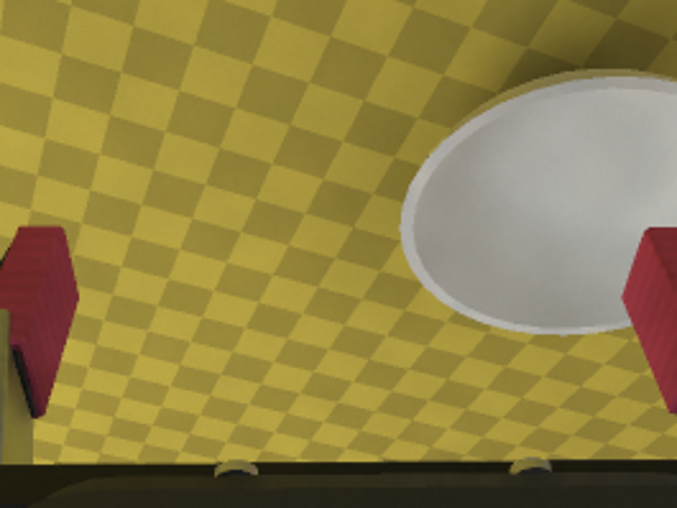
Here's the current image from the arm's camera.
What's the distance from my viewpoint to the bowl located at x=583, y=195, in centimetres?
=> 21.3 centimetres
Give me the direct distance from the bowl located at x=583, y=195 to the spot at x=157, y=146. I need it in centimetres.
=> 11.0 centimetres
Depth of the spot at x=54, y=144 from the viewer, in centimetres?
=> 21.0 centimetres
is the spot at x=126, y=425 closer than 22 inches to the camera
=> Yes
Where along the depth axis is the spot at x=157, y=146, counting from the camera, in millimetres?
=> 210 millimetres
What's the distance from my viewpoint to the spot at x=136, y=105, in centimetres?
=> 20.0 centimetres
